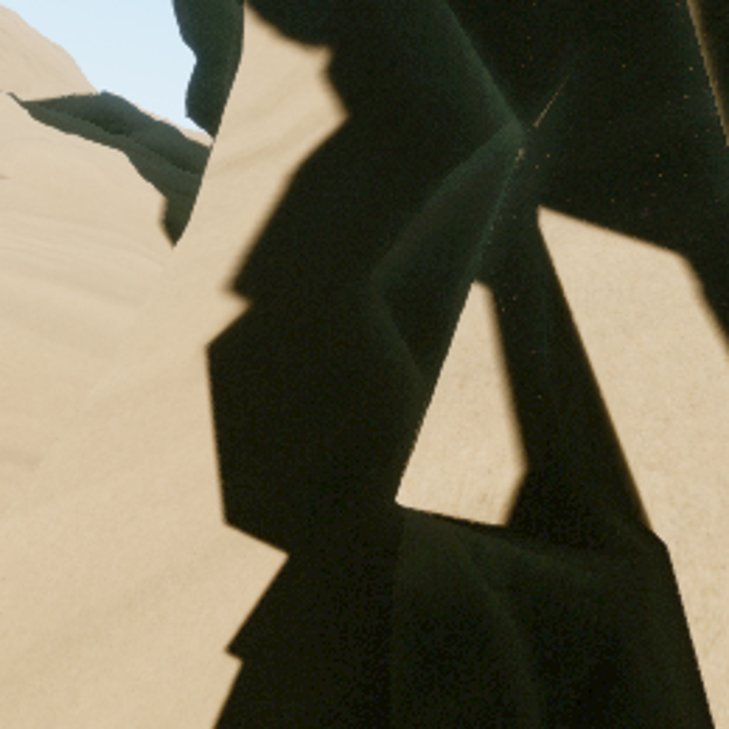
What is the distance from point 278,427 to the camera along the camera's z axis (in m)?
5.03

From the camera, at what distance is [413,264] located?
3358 millimetres

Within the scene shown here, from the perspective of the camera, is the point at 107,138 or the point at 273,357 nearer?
the point at 273,357

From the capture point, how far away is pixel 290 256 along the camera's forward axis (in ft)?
19.6

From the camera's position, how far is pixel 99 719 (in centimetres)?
420

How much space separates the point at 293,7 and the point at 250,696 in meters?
5.90

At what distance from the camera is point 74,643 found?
174 inches

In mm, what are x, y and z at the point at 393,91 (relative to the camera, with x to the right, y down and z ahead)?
(248, -2080, 6701)

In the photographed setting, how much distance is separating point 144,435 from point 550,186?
12.3 ft

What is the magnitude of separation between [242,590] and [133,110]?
38.3m

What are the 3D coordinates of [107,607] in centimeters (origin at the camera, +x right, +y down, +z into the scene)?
(-114, 110, 450)

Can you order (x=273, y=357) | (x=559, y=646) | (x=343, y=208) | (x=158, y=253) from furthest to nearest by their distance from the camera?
1. (x=158, y=253)
2. (x=343, y=208)
3. (x=273, y=357)
4. (x=559, y=646)

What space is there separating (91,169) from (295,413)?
7.39 meters

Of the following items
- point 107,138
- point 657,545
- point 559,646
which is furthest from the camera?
point 107,138

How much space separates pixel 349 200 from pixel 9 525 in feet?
9.25

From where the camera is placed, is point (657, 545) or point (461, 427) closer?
point (657, 545)

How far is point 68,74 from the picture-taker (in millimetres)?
82867

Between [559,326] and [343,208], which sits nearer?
[559,326]

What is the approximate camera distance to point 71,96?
1638 inches

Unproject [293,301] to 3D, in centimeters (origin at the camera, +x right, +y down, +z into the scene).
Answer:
(-40, -41, 566)

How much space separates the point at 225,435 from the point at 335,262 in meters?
1.38

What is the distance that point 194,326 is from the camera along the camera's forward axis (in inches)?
224

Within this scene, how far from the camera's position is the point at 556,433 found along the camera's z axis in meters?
1.70
